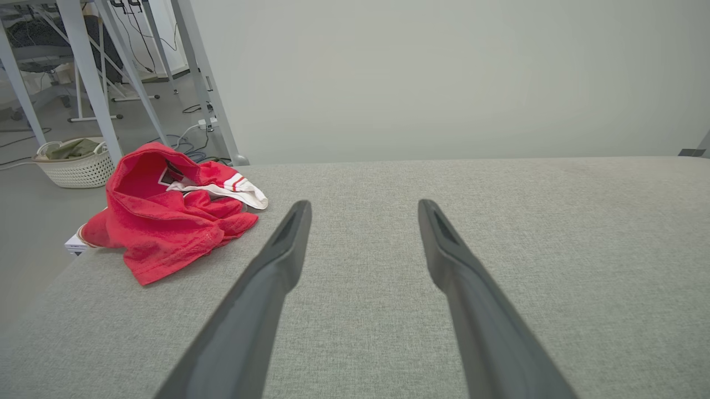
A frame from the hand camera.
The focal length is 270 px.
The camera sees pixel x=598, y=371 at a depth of 18.7 cm.
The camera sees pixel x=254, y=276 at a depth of 7.2 cm.
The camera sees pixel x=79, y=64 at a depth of 77.2 cm.
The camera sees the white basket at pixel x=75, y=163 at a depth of 100.5 cm.
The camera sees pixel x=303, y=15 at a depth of 52.9 cm.
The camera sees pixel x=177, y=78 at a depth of 244.6 cm.
